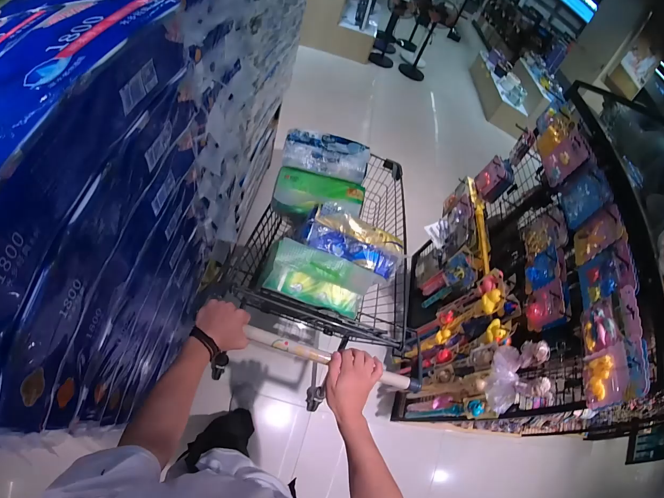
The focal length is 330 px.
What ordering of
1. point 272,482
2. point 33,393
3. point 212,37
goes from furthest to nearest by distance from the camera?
1. point 272,482
2. point 212,37
3. point 33,393

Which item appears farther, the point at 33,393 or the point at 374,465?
the point at 374,465

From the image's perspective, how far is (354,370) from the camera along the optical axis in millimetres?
609

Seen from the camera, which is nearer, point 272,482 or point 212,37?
point 212,37

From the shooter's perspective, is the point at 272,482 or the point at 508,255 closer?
the point at 272,482

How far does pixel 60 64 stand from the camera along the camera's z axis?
0.184 meters

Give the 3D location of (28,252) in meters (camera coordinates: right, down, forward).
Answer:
(-0.238, -0.004, 0.178)

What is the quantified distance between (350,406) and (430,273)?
38.36 inches

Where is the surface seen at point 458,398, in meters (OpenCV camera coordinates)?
(0.475, 0.514, 1.033)

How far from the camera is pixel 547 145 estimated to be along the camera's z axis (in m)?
0.912

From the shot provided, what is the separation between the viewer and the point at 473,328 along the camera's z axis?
112.8 centimetres

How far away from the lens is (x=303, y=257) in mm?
683

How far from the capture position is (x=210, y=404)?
1.291 meters

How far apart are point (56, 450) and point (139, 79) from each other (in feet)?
1.616

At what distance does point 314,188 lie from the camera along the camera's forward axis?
79.4 cm

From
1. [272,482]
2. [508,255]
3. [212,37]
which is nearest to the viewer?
[212,37]

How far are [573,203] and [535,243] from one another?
201mm

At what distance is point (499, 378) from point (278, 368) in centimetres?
101.9

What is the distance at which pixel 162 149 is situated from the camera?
0.375m

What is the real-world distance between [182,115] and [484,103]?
3.463 meters

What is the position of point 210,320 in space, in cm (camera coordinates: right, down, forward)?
(-22.3, 13.2, 56.8)

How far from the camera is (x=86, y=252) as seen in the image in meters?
0.260

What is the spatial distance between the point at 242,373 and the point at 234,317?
3.171 ft
